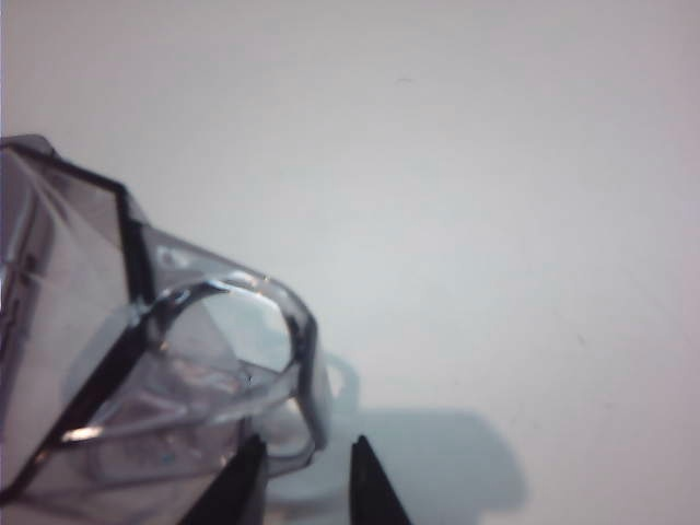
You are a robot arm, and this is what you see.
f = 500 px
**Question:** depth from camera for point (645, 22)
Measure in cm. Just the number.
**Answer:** 26.2

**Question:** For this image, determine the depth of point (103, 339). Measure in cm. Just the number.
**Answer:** 19.7

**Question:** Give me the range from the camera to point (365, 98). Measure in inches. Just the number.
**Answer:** 9.9

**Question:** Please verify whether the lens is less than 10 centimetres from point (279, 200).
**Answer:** no

